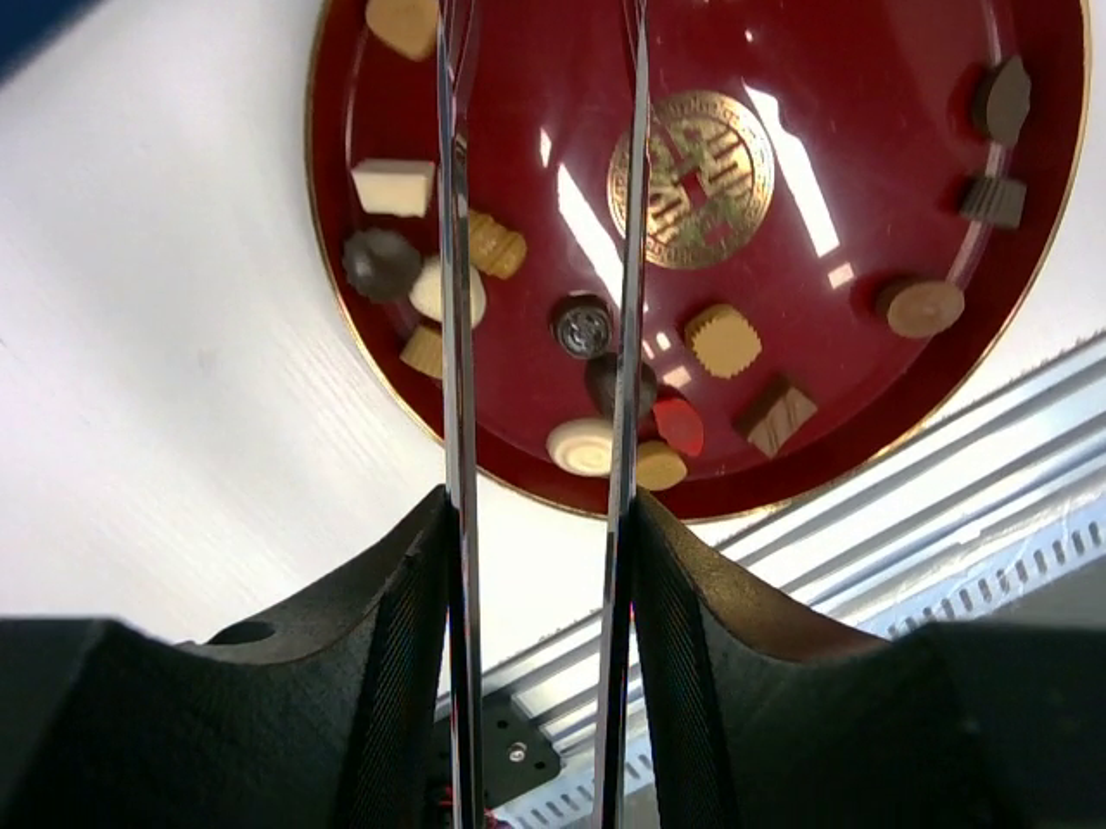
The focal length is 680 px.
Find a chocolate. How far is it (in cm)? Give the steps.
Pixel: (382, 263)
Opposite edges: (344, 265), (420, 265)
Span in pixels = 420 - 344 = 76 px
Real span ≈ 2.9 cm
Depth = focal length · real span / span in pixels = 680 · 2.9 / 76 = 25.9 cm
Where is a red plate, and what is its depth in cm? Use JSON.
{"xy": [842, 99], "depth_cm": 27.3}
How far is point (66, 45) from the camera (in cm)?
24.9
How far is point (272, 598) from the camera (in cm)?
34.9
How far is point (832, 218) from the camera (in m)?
0.292
